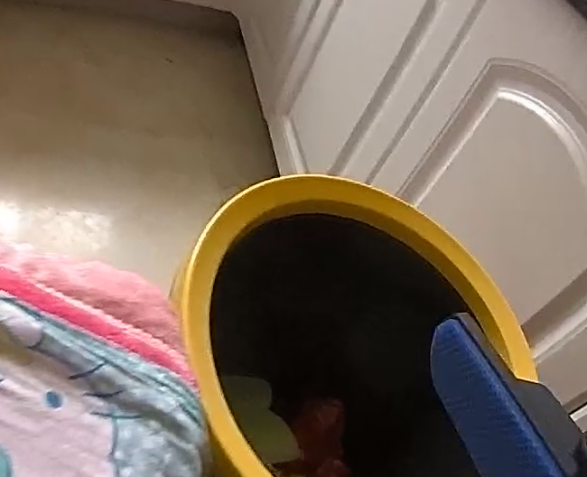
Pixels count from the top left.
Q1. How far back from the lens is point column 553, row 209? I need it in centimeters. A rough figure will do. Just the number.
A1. 46

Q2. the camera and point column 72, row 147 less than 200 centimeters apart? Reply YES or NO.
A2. YES

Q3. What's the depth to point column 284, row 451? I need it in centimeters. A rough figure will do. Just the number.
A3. 46

